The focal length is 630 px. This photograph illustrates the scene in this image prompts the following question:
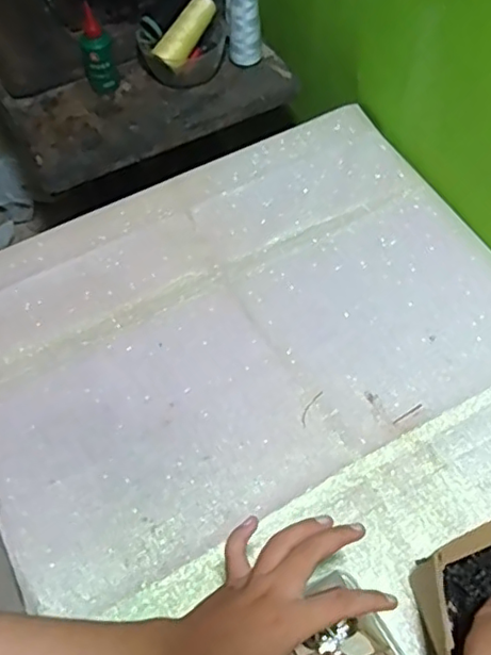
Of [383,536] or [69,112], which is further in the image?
[69,112]

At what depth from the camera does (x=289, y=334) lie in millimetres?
682

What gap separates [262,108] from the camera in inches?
34.54

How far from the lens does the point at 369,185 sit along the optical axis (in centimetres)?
77.9

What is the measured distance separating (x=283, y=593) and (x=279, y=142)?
0.58 metres

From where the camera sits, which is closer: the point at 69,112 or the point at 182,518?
the point at 182,518

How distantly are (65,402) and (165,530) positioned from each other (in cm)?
17.6

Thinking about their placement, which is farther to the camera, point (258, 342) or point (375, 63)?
point (375, 63)

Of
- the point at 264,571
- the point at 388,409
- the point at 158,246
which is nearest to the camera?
the point at 264,571

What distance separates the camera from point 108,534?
0.58 metres

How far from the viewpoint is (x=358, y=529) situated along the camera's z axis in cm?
43.0

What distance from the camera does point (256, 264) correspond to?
2.412 feet

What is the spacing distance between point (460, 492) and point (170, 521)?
27.3 centimetres

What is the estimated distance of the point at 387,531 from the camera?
57.2cm

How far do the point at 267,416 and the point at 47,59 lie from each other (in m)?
0.63

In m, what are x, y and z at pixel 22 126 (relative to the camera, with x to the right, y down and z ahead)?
(-0.306, -0.277, 0.872)

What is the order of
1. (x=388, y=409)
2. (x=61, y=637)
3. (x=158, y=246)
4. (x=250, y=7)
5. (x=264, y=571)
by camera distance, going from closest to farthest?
(x=61, y=637)
(x=264, y=571)
(x=388, y=409)
(x=158, y=246)
(x=250, y=7)

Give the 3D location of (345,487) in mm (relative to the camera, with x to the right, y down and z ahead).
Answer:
(95, 152, 595)

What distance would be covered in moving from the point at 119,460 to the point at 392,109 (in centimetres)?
53.6

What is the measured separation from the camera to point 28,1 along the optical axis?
3.033 feet

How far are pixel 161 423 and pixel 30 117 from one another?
49.9cm

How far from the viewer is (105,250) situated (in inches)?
29.22

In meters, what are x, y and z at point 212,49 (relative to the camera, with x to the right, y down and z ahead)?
(-0.045, -0.381, 0.872)
